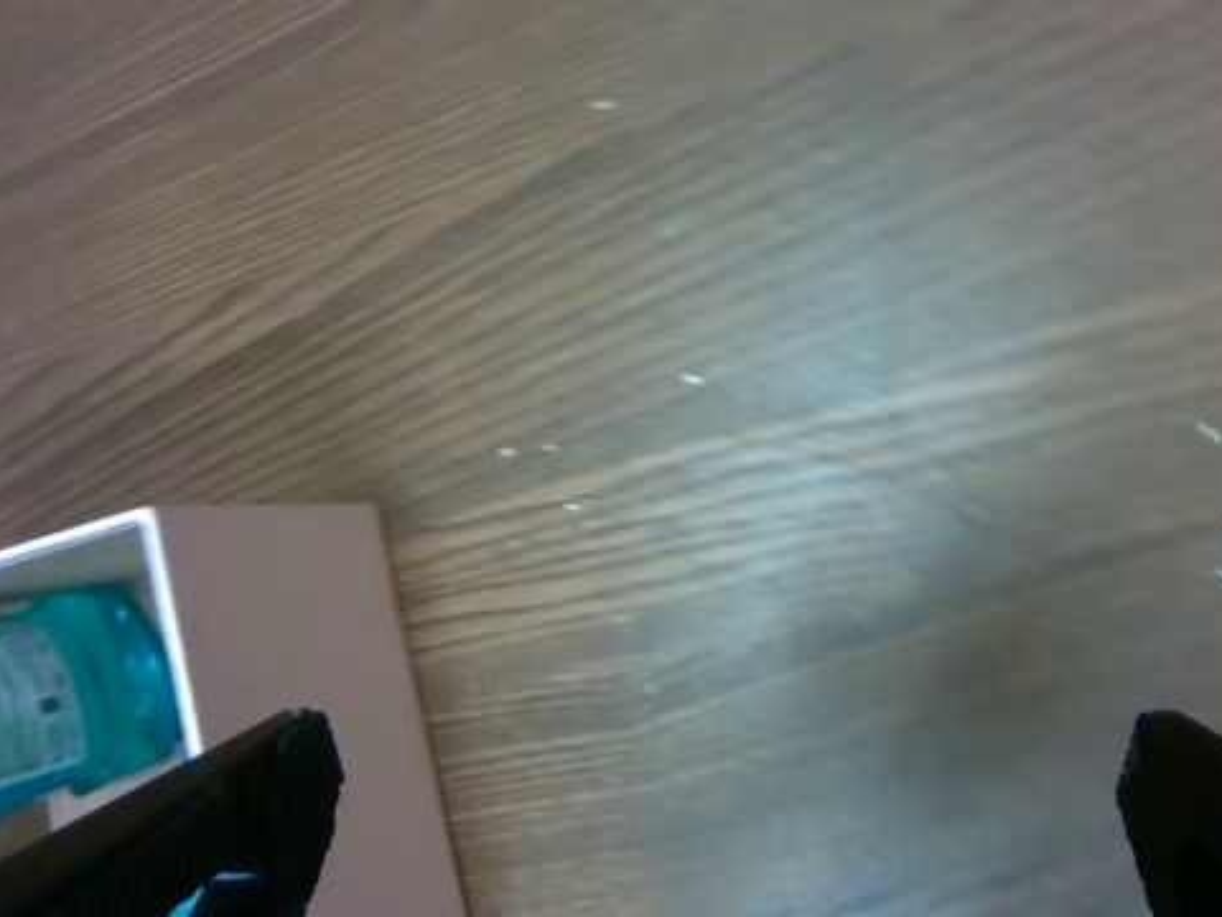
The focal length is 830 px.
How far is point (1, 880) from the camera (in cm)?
5.9
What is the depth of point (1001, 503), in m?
0.271
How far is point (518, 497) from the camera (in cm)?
30.9
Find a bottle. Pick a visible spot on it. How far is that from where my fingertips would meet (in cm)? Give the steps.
Where the fingertips would meet: at (716, 758), depth ≈ 9.5 cm
Bottle: at (44, 701), depth ≈ 28.7 cm
Ahead = object depth - fingertip depth = 28.7 - 9.5 = 19.2 cm
Right of the fingertips ≈ -23.6 cm
Down from the fingertips ≈ 5.2 cm
Total distance = sqrt(ahead^2 + right^2 + down^2) = sqrt(19.2^2 + (-23.6)^2 + 5.2^2) = 30.9 cm
